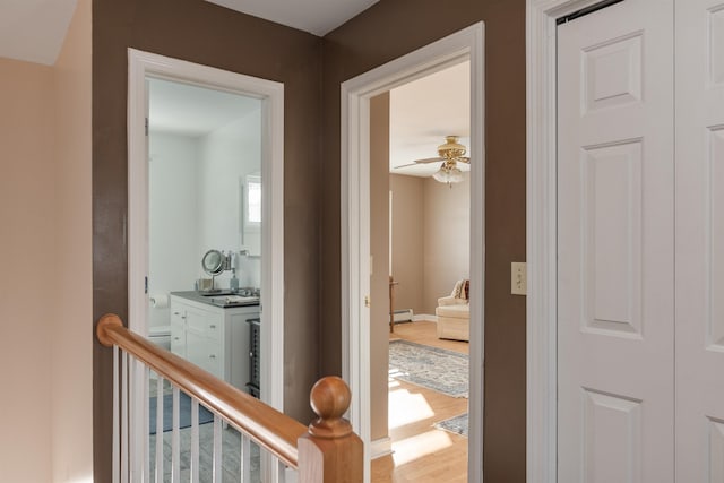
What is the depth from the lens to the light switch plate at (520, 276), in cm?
177.8
